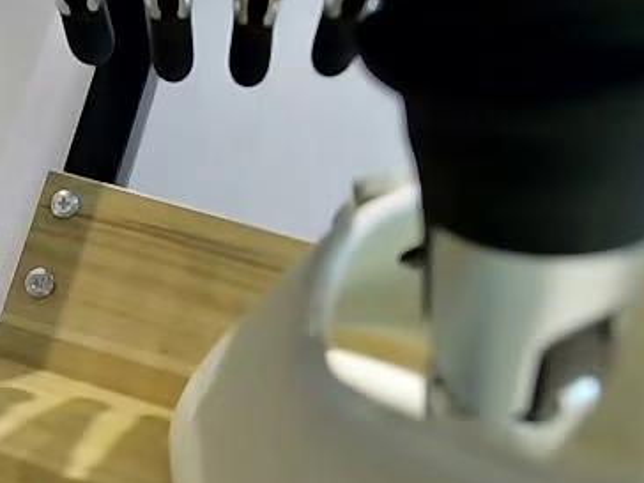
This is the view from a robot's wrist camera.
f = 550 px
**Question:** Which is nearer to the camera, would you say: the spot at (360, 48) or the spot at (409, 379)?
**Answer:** spot at (360, 48)

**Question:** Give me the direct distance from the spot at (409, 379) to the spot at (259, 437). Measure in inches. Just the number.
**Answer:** 2.3

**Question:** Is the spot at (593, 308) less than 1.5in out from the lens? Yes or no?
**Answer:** No

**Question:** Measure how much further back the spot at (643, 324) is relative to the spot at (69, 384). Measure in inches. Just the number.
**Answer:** 1.8

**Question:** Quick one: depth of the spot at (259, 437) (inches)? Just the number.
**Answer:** 2.4

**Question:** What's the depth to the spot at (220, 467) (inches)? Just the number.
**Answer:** 2.5

